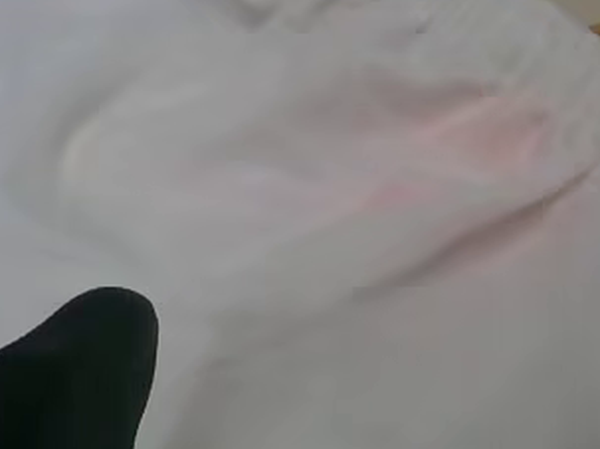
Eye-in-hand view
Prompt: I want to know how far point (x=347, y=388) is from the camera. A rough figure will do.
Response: Depth: 175 mm.

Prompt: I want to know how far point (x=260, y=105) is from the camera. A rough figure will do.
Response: Depth: 247 mm.

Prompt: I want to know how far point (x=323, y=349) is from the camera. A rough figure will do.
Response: Depth: 182 mm.

